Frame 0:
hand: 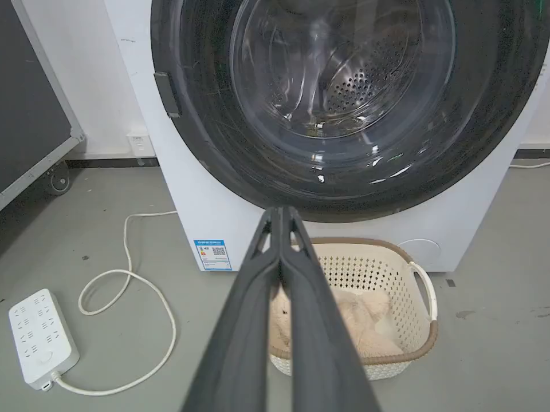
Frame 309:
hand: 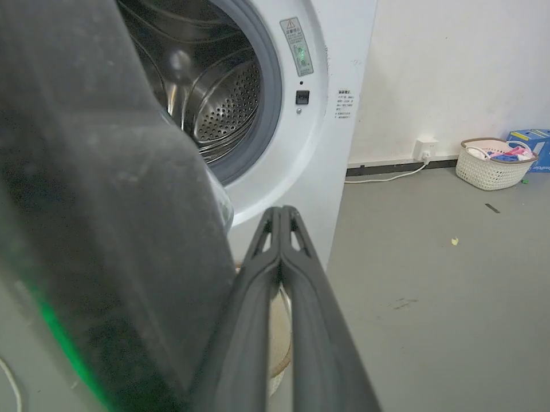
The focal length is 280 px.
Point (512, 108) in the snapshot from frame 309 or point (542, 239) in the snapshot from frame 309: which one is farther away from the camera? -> point (512, 108) in the snapshot from frame 309
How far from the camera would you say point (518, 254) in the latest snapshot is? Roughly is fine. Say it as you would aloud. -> eighty-four centimetres
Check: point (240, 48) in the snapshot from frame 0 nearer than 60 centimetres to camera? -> yes
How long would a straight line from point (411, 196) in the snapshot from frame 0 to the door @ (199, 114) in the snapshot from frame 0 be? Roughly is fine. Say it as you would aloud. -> thirty-five centimetres
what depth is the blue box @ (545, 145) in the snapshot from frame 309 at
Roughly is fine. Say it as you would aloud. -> one hundred nineteen centimetres
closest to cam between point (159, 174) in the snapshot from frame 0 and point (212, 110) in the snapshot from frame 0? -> point (212, 110) in the snapshot from frame 0
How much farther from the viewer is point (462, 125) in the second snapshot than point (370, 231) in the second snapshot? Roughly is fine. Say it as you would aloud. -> twenty-five centimetres
